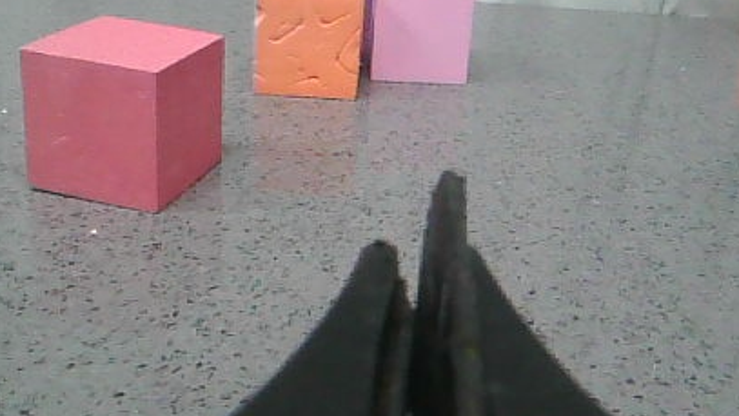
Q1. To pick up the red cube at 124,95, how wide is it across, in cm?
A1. about 7.9 centimeters

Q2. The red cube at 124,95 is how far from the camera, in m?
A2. about 0.348 meters

